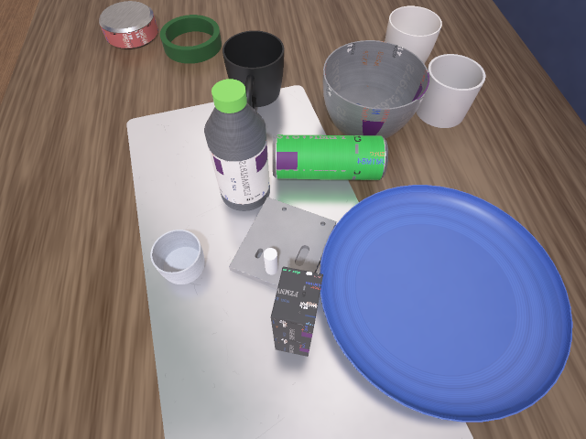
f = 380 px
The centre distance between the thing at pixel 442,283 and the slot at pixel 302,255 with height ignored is 14.4 cm.
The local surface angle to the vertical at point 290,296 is 90°.
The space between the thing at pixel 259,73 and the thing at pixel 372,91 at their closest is 5.6 cm.
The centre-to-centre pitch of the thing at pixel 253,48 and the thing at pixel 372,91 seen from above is 16.3 cm.
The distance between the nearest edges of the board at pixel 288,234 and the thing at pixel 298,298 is 1.4 cm.
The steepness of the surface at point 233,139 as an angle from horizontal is 60°.
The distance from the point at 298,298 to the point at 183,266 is 17.6 cm.
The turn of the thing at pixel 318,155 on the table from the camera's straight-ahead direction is 90°.
